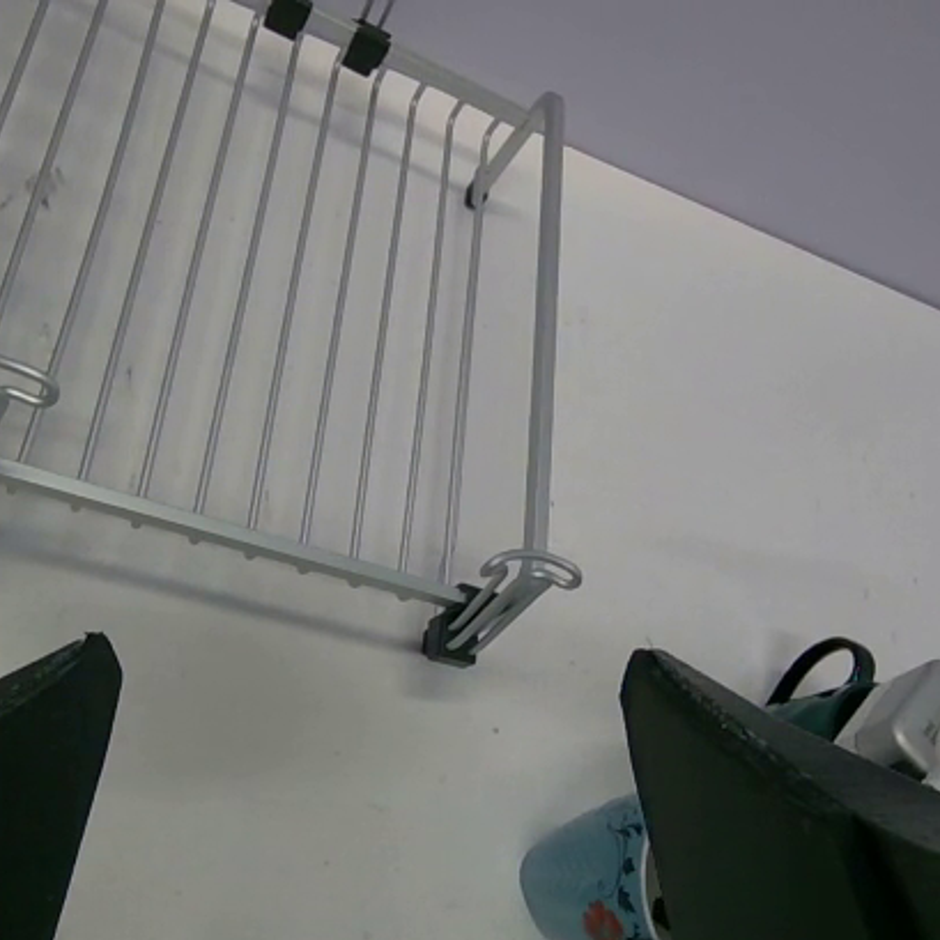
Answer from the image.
Checking alignment with the dish rack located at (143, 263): does the arm go left or right? Answer: Should be left.
find the forward offset of the dish rack from the fingertips along the tool axis
[cm] Answer: Around 32 cm to go.
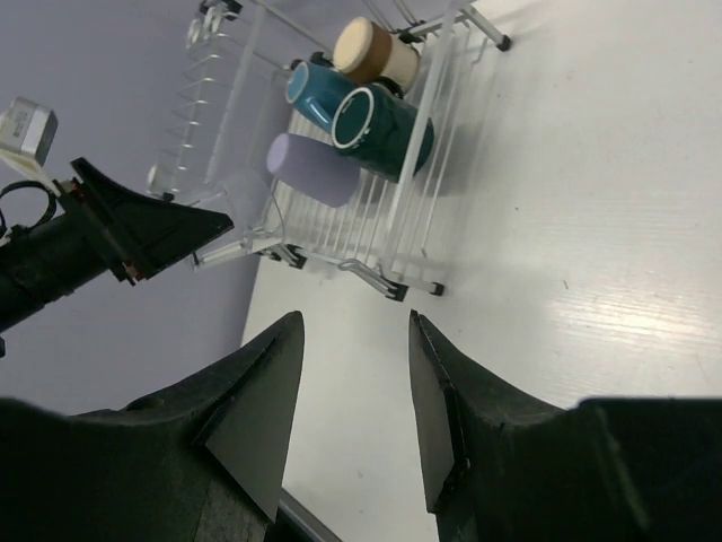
Checking alignment with the rack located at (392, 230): does the arm go left or right? Answer: Should be right.
find the forward offset of the dark teal mug located at (372, 127) from the fingertips along the tool axis
[cm] Answer: Around 32 cm to go.
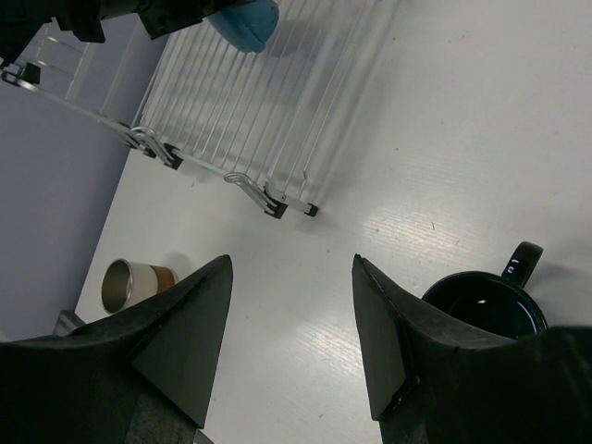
Checking alignment with the tan cup: does the arm go left or right? Answer: Should be left.
find the forward offset of the tan cup from the fingertips along the tool axis
[cm] Answer: Around 17 cm to go.
